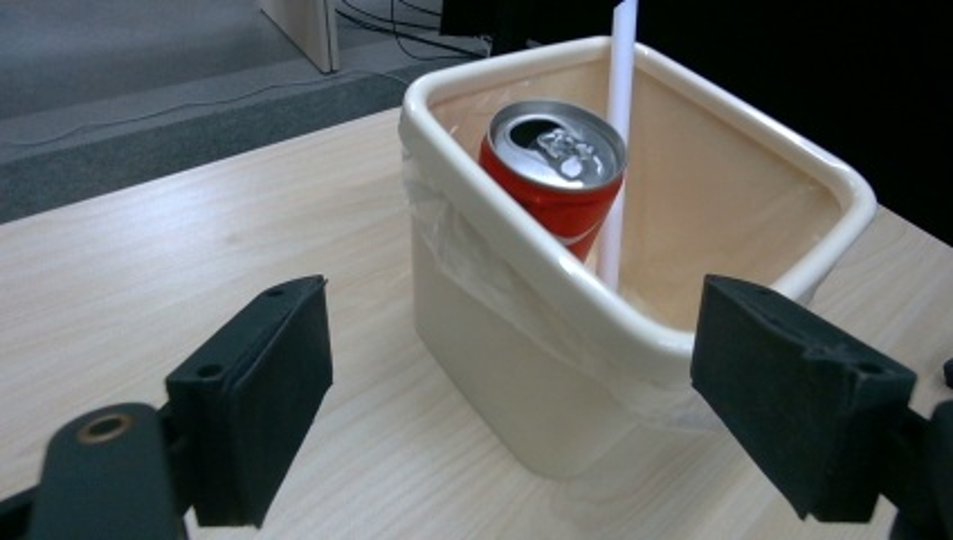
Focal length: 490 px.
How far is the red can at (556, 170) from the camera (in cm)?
18.0
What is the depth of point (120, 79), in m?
1.508
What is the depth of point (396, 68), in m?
1.739
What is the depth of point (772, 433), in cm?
7.5
